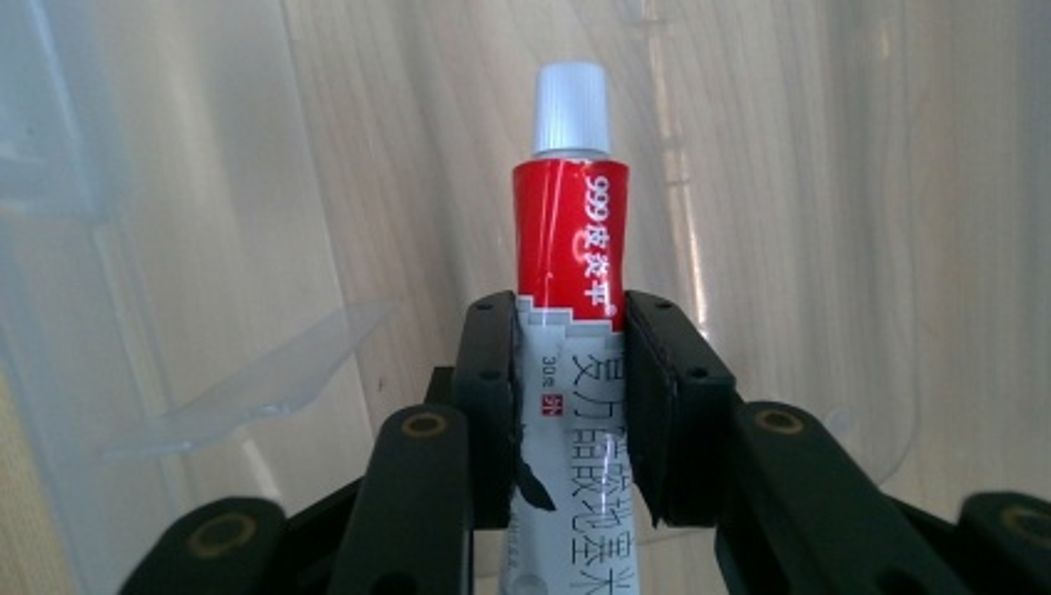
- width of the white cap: 0.011 m.
